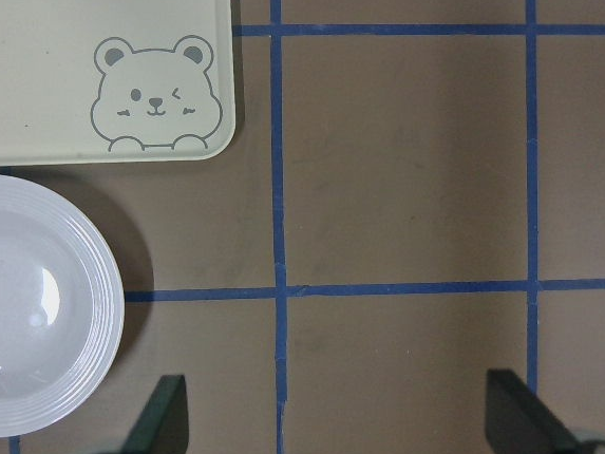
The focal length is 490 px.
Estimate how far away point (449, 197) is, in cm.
45.8
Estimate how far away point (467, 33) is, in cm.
45.2
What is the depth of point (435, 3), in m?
0.45
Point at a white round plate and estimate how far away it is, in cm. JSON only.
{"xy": [39, 289], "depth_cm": 43.8}
